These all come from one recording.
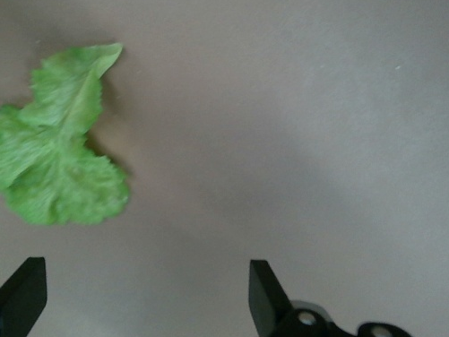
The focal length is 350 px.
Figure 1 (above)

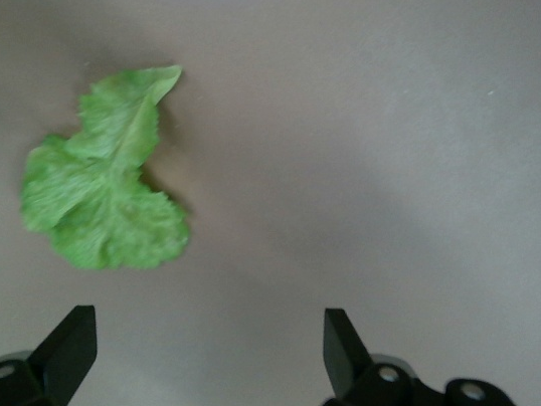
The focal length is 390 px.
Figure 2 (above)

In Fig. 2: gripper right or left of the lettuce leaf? right
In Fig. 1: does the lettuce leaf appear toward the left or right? left
